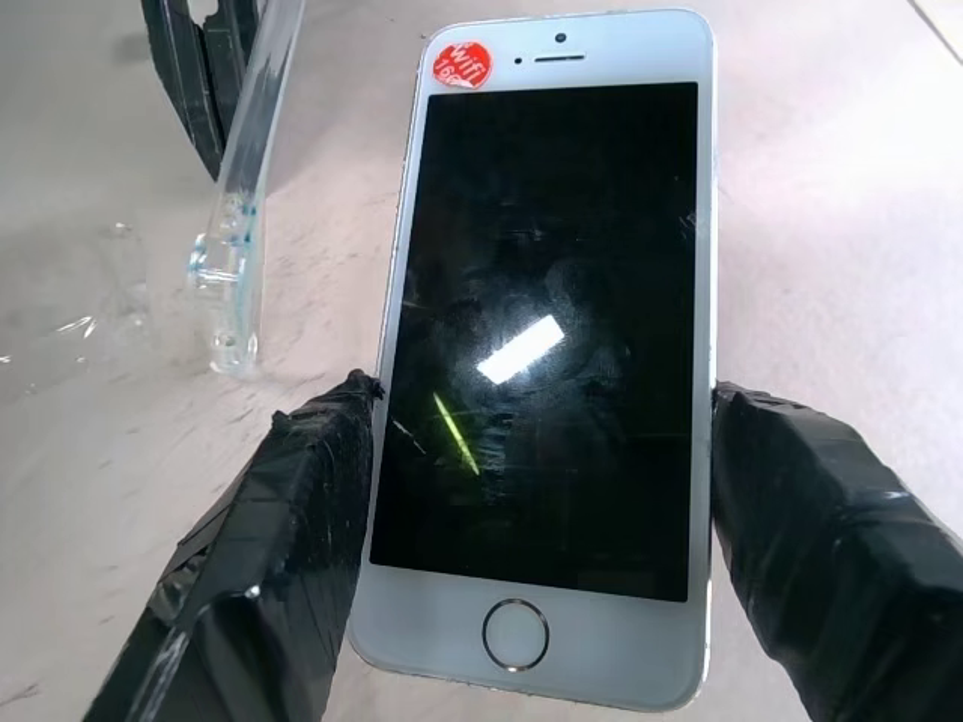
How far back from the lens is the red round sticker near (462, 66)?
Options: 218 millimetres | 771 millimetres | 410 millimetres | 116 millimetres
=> 116 millimetres
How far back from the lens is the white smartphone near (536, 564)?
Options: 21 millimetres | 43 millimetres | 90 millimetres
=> 90 millimetres
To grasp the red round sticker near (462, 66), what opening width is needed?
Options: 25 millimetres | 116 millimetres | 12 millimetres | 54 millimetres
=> 12 millimetres
